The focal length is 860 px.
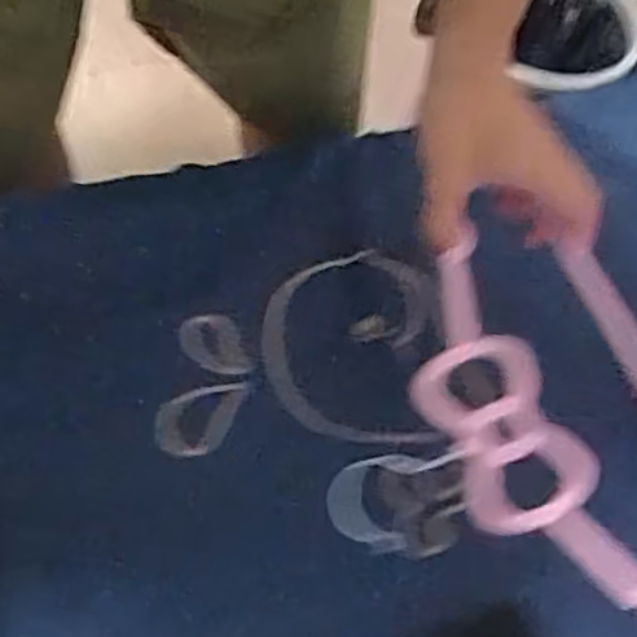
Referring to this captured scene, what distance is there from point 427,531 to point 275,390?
0.132 m

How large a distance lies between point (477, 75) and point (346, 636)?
32.8 centimetres

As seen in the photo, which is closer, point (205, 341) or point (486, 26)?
point (486, 26)

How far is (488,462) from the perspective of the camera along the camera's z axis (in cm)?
48.2

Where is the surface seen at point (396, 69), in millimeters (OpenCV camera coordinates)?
(97, -307, 1064)

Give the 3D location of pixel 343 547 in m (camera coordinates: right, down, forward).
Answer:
(0.016, 0.138, 0.521)

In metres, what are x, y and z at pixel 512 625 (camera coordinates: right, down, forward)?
(0.114, 0.181, 0.504)

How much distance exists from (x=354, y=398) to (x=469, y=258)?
0.117 m

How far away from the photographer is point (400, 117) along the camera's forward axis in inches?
42.54

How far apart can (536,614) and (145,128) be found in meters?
0.969

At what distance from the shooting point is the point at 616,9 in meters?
0.983

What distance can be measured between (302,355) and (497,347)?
0.454 ft

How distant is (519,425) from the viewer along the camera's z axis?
1.609 ft

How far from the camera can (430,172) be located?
511 mm

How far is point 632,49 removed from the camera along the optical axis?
37.94 inches

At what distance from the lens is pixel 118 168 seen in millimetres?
1261

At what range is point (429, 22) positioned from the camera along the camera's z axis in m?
1.055

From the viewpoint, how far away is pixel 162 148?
1279 millimetres

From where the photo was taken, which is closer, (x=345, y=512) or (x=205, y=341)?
(x=345, y=512)

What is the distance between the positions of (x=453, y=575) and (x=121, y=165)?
0.914 meters
